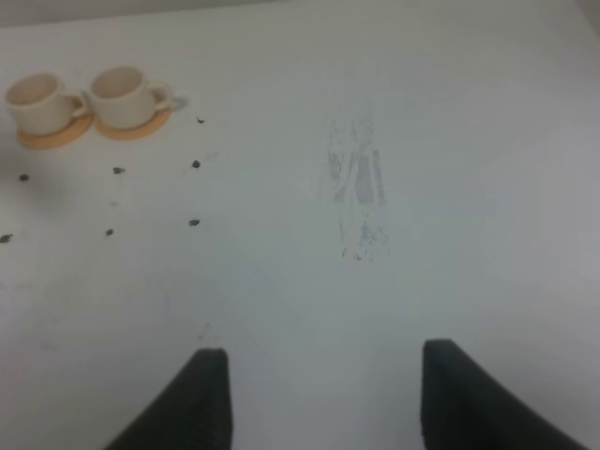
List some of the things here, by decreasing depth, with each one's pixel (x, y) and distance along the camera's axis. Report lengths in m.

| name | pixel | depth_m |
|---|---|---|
| round wooden coaster | [161, 116] | 0.563 |
| round wooden coaster | [79, 126] | 0.562 |
| beige cup | [39, 104] | 0.526 |
| beige cup | [123, 97] | 0.520 |

